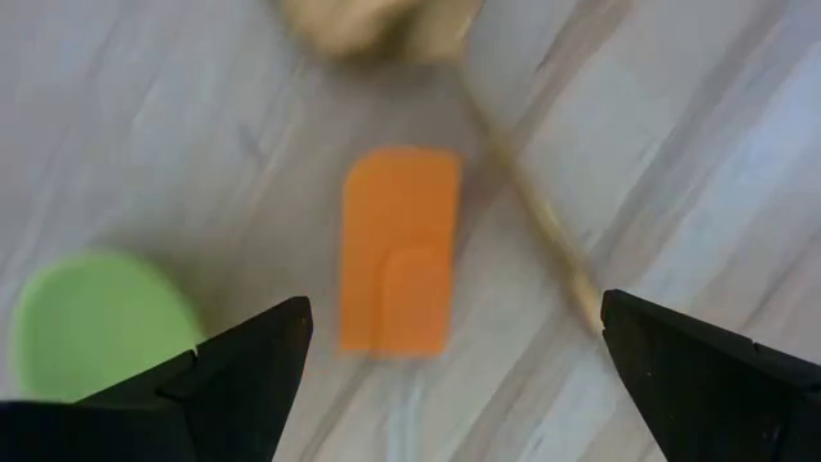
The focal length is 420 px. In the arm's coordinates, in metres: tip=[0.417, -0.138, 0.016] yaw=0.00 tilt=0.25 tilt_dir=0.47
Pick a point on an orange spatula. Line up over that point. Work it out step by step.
Orange spatula: pixel (400, 249)
Where the gripper would land: (439, 291)
Gap right in the picture ≈ -0.011 m
Gap up in the picture ≈ 0.013 m
Picture right, in the arm's axes = (cos(yaw), sin(yaw)) = (cos(0.00), sin(0.00)) = (1.000, 0.000)
Picture up, in the arm's axes = (-sin(yaw), cos(yaw)) = (0.000, 1.000)
Move = gap right · picture right + gap up · picture up = -0.011 · (1.000, 0.000) + 0.013 · (0.000, 1.000) = (-0.011, 0.013) m
Goal = tip + move = (0.417, -0.138) + (-0.011, 0.013) = (0.406, -0.125) m
Length of the move = √((-0.011)² + 0.013²) = 0.017 m
Lined up before moving (within 0.02 m)? 0.017 < 0.02, so yes
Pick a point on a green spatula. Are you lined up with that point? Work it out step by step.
Green spatula: pixel (96, 322)
Where the gripper would land: (439, 291)
Gap right in the picture ≈ -0.088 m
Gap up in the picture ≈ -0.001 m
Picture right, in the arm's axes = (cos(yaw), sin(yaw)) = (cos(0.00), sin(0.00)) = (1.000, 0.000)
Picture up, in the arm's axes = (-sin(yaw), cos(yaw)) = (0.000, 1.000)
Move = gap right · picture right + gap up · picture up = -0.088 · (1.000, 0.000) + (-0.001) · (0.000, 1.000) = (-0.088, -0.001) m
Goal = tip + move = (0.417, -0.138) + (-0.088, -0.001) = (0.329, -0.139) m
Length of the move = √((-0.088)² + (-0.001)²) = 0.088 m
Lined up (within 0.02 m)? 0.088 ≥ 0.02, so no
